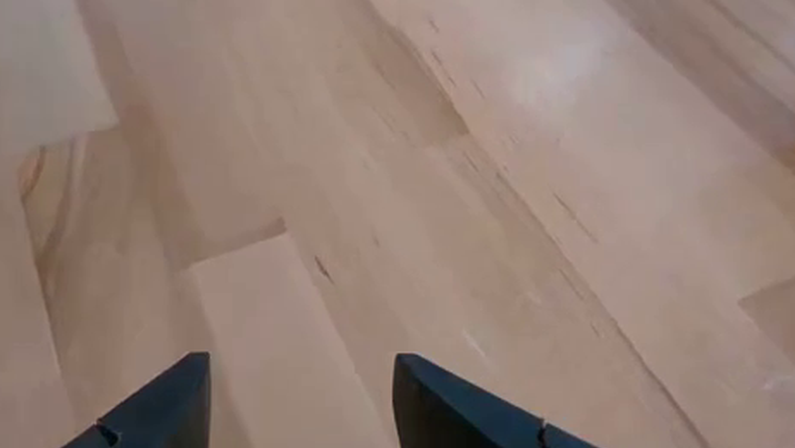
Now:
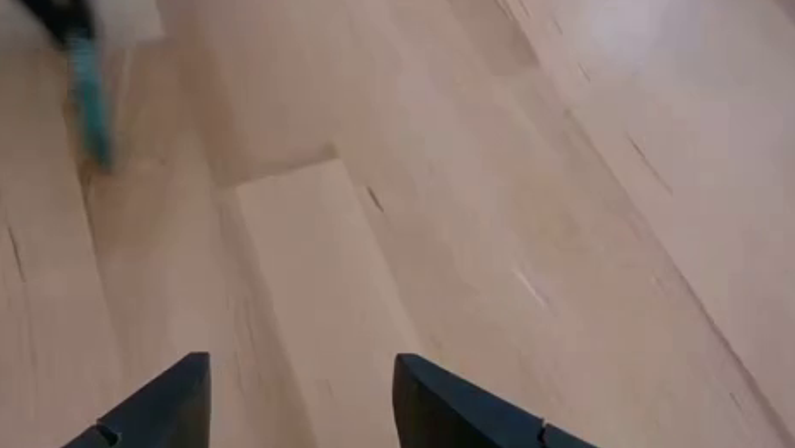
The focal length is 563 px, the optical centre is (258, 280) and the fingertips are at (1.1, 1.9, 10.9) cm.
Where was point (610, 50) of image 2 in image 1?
[533, 116]
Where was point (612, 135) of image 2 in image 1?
[541, 195]
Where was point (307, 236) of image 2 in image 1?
[261, 311]
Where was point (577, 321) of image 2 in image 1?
[522, 375]
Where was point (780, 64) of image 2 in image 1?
[688, 124]
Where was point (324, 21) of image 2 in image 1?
[268, 102]
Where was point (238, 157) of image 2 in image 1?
[192, 237]
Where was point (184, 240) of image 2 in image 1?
[143, 323]
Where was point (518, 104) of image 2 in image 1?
[452, 169]
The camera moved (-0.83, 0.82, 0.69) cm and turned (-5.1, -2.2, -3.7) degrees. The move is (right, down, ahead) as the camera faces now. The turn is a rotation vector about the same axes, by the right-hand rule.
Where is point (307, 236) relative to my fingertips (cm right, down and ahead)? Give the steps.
Match in image 1: (261, 311)
Lens distortion: small
With the camera's turn undone = (261, 311) rotated by (5.1, 2.2, 3.7) degrees = (282, 262)
Parallax in y = 262 - 236 = 26 px
Pixels from centre = 262 - 280 = -18 px
Depth = (focal length · move down - pixels from centre · move ahead) / parallax = (563 · 0.82 - (-18) · 0.69) / 26 = (461.66 - (-12.42)) / 26 = 474.08 / 26 = 18.2 cm
Right of the camera = (x - centre x) · depth / focal length = (307 - 258) · 18.2 / 563 = 1.6 cm
Down from the camera = (y - centre y) · depth / focal length = (236 - 280) · 18.2 / 563 = -1.4 cm
Offset = (right, down, depth) - fingertips = (1.6, -1.4, 18.2) - (1.1, 1.9, 10.9) = (0.5, -3.3, 7.3) cm
Between the fingers? no
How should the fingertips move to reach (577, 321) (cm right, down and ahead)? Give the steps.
Match in image 1: (522, 375)
Lens distortion: small
With the camera's turn undone = (522, 375) rotated by (5.1, 2.2, 3.7) degrees = (540, 343)
Parallax in x = 540 - 577 = -37 px
Pixels from centre = 540 - 258 = 282 px
Depth = (focal length · move right - pixels from centre · move ahead) / parallax = (563 · (-0.83) - 282 · 0.69) / (-37) = (-467.29 - 194.58) / (-37) = -661.87 / (-37) = 17.9 cm
Right of the camera = (x - centre x) · depth / focal length = (577 - 258) · 17.9 / 563 = 10.1 cm
Down from the camera = (y - centre y) · depth / focal length = (321 - 280) · 17.9 / 563 = 1.3 cm
Offset = (right, down, depth) - fingertips = (10.1, 1.3, 17.9) - (1.1, 1.9, 10.9) = (9.0, -0.6, 7.0) cm
Between the fingers? no
